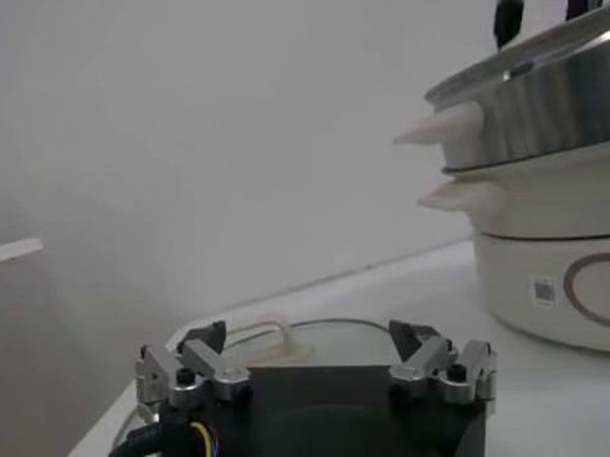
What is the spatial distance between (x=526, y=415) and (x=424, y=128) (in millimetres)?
210

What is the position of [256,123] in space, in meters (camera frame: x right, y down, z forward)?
(-0.083, -0.179, 0.696)

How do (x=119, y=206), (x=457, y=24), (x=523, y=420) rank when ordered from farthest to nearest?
(x=119, y=206) → (x=457, y=24) → (x=523, y=420)

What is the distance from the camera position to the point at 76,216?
0.727 m

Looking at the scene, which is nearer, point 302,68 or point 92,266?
point 302,68

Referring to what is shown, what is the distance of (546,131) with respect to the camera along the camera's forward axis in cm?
26.4

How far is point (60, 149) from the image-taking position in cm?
71.0

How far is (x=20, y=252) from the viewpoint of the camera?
1.582 feet

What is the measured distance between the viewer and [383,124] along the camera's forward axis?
69.1 centimetres

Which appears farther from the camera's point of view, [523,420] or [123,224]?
[123,224]

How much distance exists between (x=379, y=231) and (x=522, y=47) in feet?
1.548

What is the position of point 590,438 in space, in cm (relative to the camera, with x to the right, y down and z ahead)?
(15.6, 11.5, 22.7)

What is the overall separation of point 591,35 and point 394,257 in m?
0.511

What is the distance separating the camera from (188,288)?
2.433 feet

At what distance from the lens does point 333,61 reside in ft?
2.223

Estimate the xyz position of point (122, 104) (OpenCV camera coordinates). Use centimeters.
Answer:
(-31.8, -21.5, 69.6)

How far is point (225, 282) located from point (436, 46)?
535 mm

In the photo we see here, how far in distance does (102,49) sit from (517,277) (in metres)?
0.715

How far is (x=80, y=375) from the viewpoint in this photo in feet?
2.542

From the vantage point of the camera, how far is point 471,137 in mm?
310

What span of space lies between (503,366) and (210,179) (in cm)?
54.3

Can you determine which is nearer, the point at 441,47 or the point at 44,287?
the point at 441,47

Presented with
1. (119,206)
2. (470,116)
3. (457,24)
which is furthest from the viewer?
(119,206)
